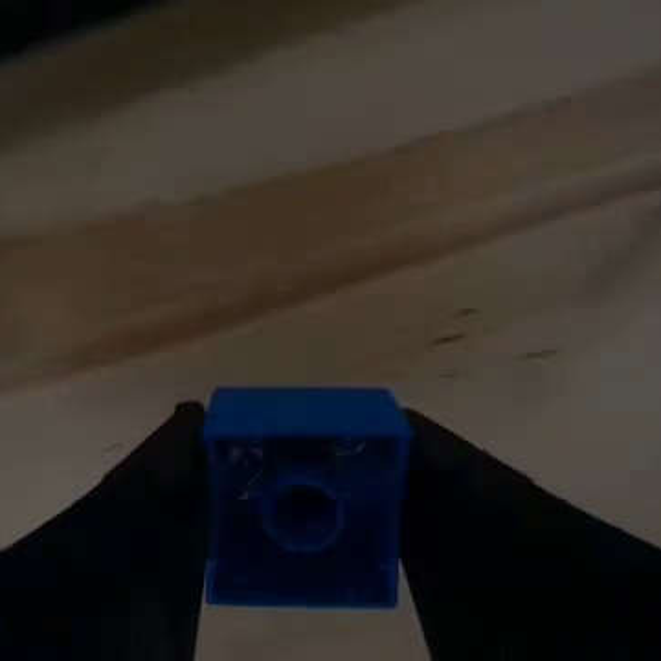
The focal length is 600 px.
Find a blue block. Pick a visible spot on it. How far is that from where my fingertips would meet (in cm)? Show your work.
Where the fingertips would meet: at (307, 440), depth: about 11.0 cm
Blue block: at (307, 443), depth: about 8.6 cm
Forward = object depth - fingertip depth = 8.6 - 11.0 = -2.4 cm
Right of the fingertips: about -0.2 cm
Down from the fingertips: about -0.3 cm
Total distance = sqrt(forward^2 + right^2 + down^2) = sqrt((-2.4)^2 + (-0.2)^2 + (-0.3)^2) = 2.4 cm
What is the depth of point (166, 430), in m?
0.092
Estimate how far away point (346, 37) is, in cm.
11.7
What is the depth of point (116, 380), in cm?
13.4
